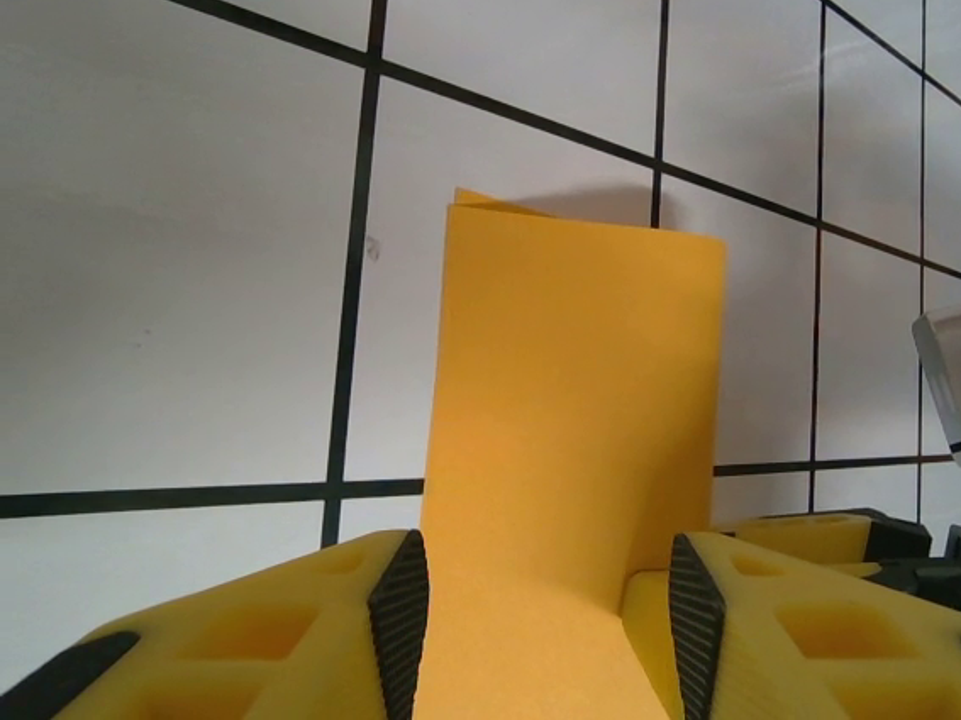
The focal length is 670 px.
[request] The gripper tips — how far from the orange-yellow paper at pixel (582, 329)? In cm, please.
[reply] Roughly 9.1 cm.
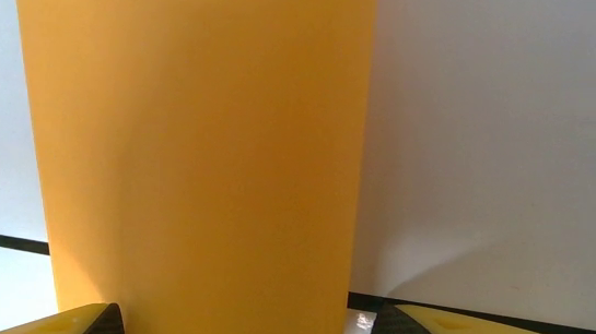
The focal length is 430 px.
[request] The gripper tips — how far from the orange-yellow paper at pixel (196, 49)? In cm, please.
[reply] Roughly 5.9 cm.
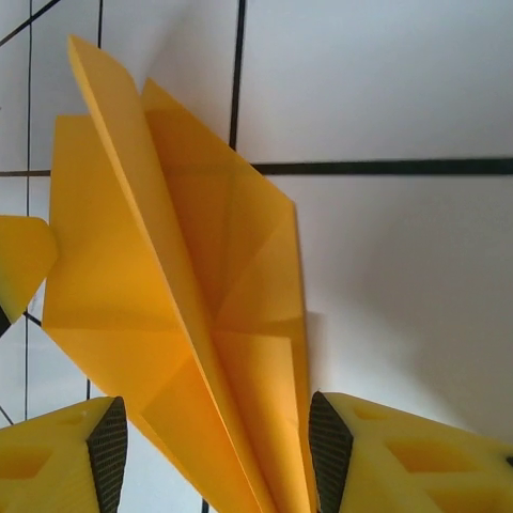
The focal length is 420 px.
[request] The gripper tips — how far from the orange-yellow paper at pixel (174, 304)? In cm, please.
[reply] Roughly 3.7 cm.
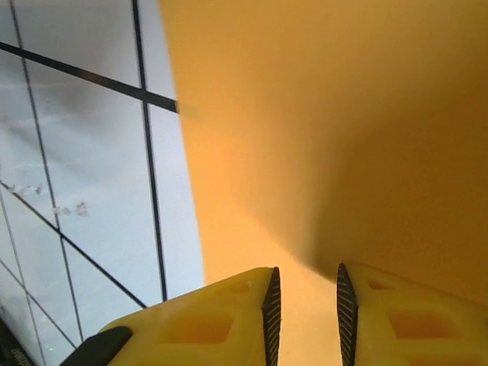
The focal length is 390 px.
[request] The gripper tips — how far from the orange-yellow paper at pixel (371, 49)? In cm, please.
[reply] Roughly 5.6 cm.
